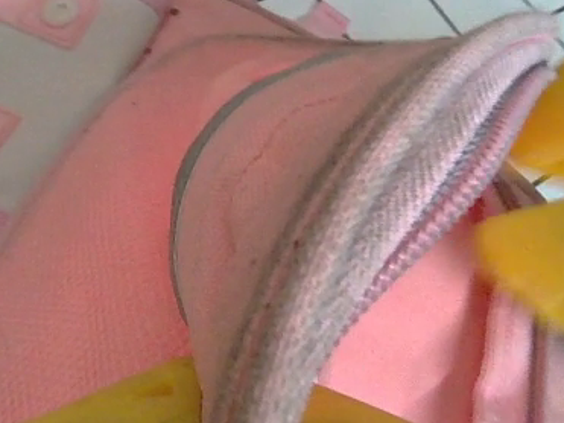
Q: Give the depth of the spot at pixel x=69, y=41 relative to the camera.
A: Approximately 0.236 metres.
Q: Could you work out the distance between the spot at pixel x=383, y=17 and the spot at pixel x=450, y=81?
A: Best guess: 0.388 metres.
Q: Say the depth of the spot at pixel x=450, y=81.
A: Close to 0.075 metres.
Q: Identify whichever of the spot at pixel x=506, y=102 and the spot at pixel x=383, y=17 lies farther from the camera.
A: My answer is the spot at pixel x=383, y=17.
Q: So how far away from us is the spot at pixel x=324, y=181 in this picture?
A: Looks like 0.067 metres.
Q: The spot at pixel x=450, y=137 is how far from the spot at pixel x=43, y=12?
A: About 0.216 metres.
